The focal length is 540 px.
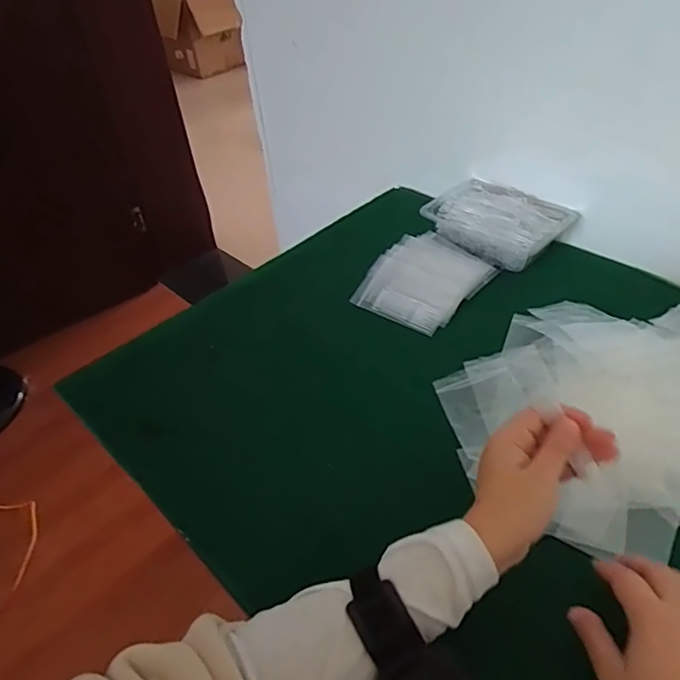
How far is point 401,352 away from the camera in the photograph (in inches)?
30.92

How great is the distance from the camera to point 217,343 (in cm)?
62.6

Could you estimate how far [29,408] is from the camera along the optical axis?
5.388ft

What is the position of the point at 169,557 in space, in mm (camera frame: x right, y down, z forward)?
(-419, 535, 1339)

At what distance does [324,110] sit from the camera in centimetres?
92.2

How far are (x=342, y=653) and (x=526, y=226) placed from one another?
0.550 meters

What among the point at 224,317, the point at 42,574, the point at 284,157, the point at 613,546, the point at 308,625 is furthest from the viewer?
the point at 42,574

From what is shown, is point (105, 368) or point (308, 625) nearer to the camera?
point (308, 625)

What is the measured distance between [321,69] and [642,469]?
2.433ft

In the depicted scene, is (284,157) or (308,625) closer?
(308,625)

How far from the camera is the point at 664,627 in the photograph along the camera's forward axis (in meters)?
0.338

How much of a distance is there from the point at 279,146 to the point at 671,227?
664 millimetres

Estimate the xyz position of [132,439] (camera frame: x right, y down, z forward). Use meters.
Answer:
(-0.222, 0.106, 0.582)

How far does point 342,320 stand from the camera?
0.719m

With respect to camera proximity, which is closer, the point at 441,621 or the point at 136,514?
the point at 441,621

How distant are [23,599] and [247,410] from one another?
99.2cm

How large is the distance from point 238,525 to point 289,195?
0.605 meters

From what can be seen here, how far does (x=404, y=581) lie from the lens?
1.201ft

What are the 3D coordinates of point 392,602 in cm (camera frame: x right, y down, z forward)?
(3.5, 17.7, 36.6)

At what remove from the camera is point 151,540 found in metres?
1.339

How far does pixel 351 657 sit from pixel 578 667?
0.200 meters

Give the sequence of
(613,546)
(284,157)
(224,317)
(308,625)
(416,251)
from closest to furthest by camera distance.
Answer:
(308,625) → (613,546) → (224,317) → (416,251) → (284,157)

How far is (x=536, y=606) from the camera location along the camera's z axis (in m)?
0.443
